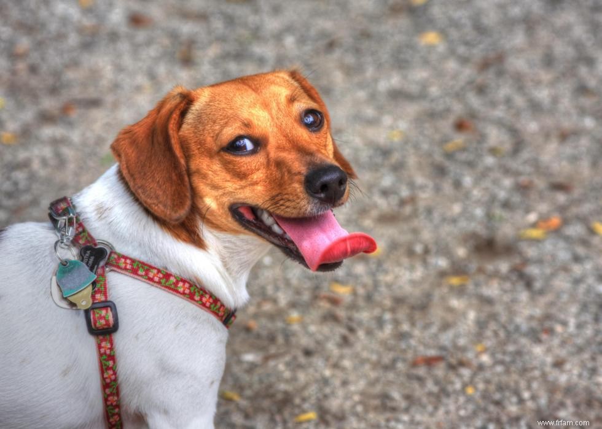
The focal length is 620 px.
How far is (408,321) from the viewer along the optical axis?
427cm

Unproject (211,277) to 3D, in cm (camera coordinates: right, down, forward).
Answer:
(-39, 27, 273)

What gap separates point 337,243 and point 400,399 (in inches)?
63.3

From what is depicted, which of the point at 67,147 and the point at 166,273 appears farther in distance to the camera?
the point at 67,147

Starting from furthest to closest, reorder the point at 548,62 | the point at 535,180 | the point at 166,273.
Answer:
the point at 548,62
the point at 535,180
the point at 166,273

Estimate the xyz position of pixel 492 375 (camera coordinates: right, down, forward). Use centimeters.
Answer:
(118, 100, 387)

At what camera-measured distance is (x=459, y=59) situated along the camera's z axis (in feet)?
21.5

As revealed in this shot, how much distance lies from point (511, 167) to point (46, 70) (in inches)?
185

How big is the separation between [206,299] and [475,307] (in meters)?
2.33

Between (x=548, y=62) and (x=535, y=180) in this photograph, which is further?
(x=548, y=62)

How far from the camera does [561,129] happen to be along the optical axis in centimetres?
566

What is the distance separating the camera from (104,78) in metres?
6.43

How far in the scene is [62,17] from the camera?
7.02 meters

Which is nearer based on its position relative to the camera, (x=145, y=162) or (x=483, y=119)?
(x=145, y=162)

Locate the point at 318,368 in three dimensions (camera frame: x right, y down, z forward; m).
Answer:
(0.11, 0.98, 3.99)

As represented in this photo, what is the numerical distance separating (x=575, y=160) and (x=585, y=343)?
6.44 ft

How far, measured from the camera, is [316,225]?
273 cm

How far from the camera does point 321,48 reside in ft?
22.4

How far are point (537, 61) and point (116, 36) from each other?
4496 mm

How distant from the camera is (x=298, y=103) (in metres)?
3.00

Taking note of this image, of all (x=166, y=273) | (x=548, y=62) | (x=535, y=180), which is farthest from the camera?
(x=548, y=62)

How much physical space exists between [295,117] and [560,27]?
4950mm

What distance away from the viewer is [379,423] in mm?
3623
